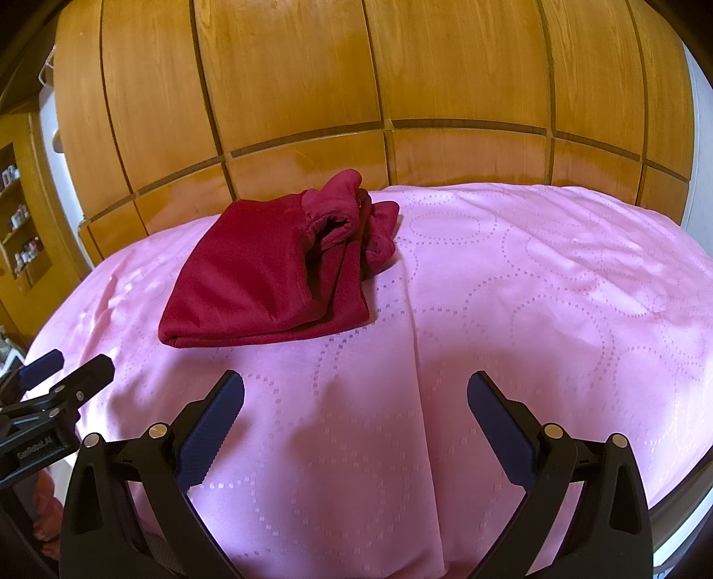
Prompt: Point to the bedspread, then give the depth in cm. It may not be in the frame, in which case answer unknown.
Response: column 557, row 289, 23 centimetres

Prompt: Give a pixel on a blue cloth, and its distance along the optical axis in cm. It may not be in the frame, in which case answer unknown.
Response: unknown

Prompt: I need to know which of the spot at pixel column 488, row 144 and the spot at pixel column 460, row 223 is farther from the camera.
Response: The spot at pixel column 488, row 144

